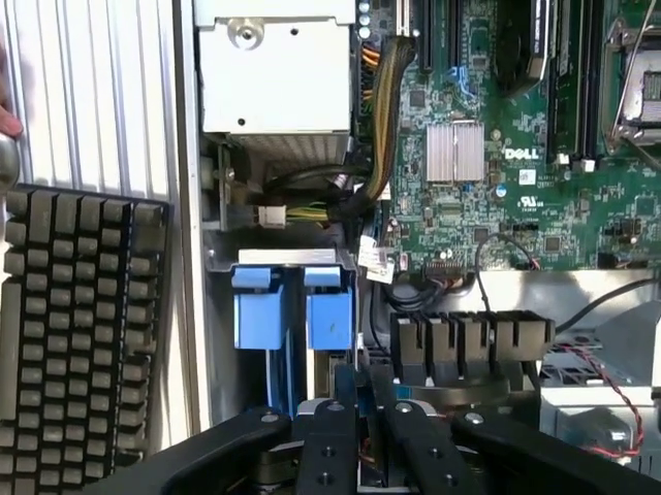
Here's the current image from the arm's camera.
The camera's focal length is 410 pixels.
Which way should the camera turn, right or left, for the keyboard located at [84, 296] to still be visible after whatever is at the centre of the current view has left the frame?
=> Left.
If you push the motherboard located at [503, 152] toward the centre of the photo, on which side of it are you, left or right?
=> Right.
